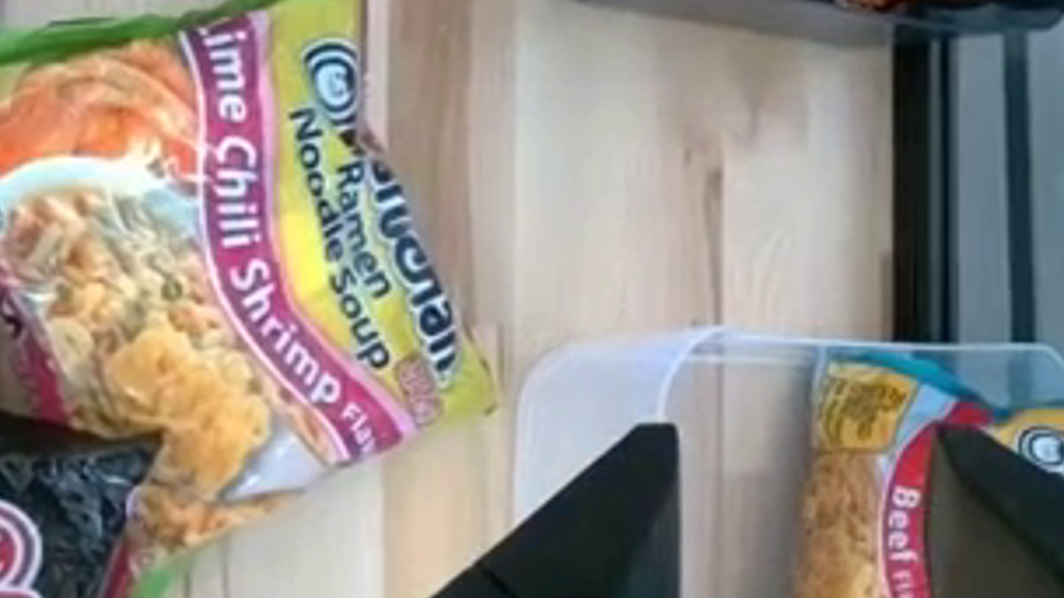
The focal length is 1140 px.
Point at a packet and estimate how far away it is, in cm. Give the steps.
Pixel: (162, 176)
Opposite edges: (14, 341), (391, 173)
Apparent size = sqrt((391 - 14)^2 + (341 - 173)^2) = 413 px
Real size ≈ 9.7 cm
Distance from the camera = focal length * real size / apparent size = 1140 * 9.7 / 413 = 26.8 cm
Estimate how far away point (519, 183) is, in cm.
36.2
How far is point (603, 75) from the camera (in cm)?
38.4
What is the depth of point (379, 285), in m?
0.297
